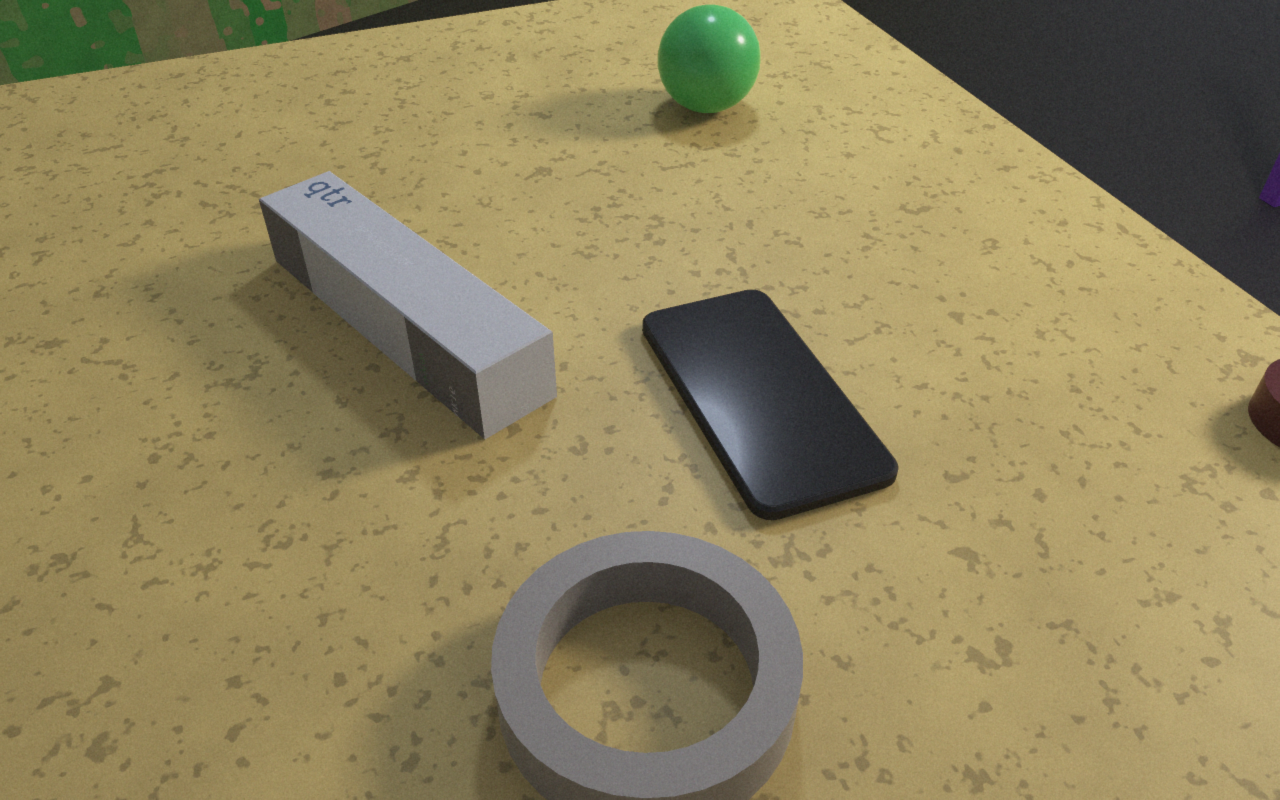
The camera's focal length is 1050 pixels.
the phone at (767,405) vs the ball at (709,58) farther: the ball
the box at (413,303) depth value: 47 centimeters
pixel (703,777) depth value: 32 centimeters
the box at (413,303)–the phone at (767,405) distance: 17 centimeters
